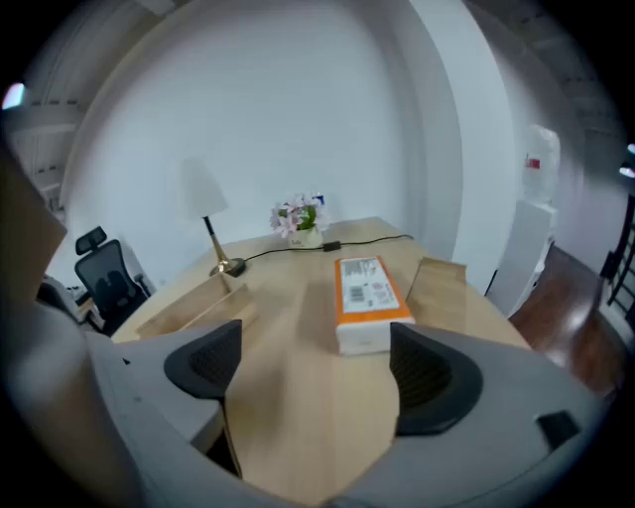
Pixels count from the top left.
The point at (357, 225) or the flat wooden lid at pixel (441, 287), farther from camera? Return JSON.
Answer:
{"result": "point at (357, 225)"}
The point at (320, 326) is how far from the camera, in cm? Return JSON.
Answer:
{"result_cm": 23.1}
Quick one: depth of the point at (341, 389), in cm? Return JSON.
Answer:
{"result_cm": 13.9}
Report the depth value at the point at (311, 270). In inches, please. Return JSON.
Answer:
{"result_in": 15.5}
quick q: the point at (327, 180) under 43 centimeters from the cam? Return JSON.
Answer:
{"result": false}
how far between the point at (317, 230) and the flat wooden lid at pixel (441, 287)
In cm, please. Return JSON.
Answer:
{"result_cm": 38.0}
